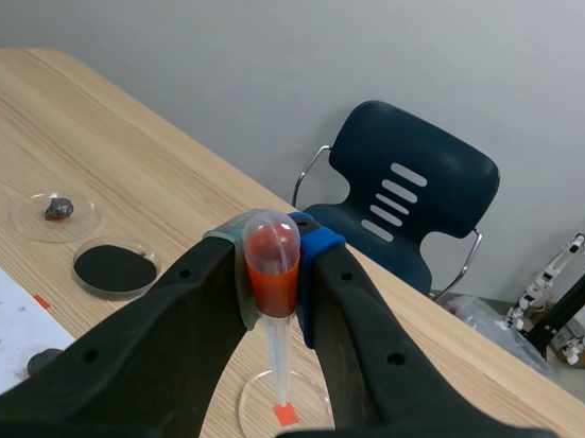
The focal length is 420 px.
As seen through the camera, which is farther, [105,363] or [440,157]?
[440,157]

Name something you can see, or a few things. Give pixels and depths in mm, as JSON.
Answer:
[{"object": "dropper", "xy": [276, 304], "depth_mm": 106}]

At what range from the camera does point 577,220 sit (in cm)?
152.4

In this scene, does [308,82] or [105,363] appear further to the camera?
[308,82]

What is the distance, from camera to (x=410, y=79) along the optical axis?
1174mm

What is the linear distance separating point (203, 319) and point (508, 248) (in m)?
1.772

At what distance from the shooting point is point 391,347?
6.8 centimetres

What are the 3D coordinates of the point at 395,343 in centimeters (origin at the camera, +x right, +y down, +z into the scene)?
(1.7, 2.1, 6.9)

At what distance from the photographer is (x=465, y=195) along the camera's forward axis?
103.3cm

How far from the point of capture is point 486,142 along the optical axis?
4.311 feet

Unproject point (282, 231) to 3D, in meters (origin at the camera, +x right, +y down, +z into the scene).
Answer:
(-0.002, 0.003, 0.099)

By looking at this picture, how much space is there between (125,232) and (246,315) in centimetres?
43.9

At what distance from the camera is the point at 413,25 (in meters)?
1.085

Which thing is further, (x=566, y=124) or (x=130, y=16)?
(x=566, y=124)

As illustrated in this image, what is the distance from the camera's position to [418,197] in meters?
1.120

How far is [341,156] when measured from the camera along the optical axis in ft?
3.807

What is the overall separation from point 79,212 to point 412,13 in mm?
957

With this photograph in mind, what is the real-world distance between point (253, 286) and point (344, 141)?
1069 mm
